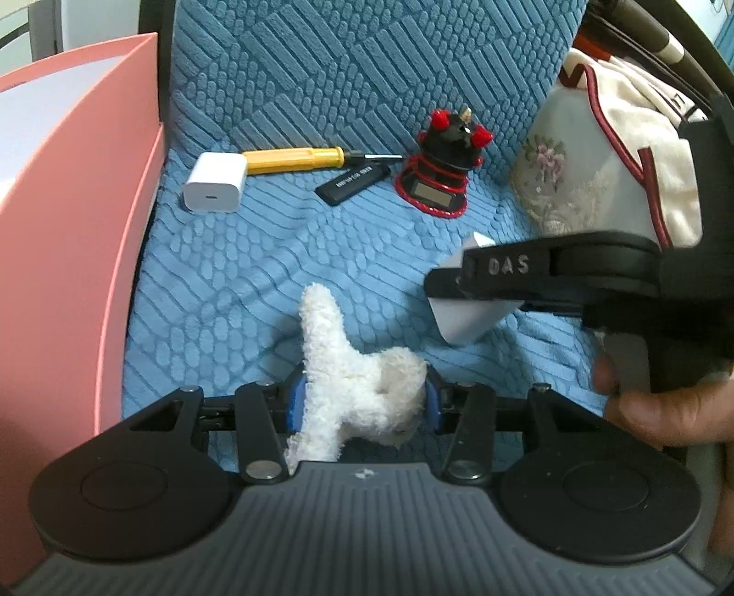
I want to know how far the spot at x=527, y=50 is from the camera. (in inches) 9.7 in
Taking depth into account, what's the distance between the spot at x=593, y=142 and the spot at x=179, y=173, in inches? 14.9 in
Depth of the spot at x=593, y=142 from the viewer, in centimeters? 26.3 cm
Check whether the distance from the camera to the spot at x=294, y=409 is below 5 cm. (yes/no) no
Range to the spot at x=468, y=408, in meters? 0.088 m
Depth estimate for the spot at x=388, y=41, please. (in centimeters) 23.1 cm
